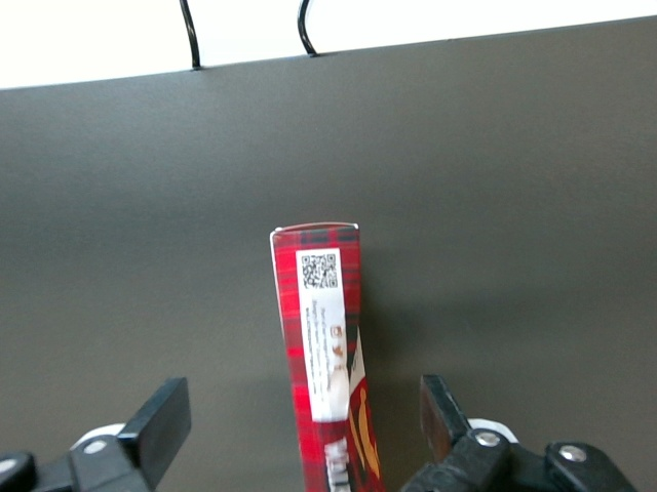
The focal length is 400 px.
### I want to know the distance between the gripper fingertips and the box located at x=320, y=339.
About 1.8 centimeters

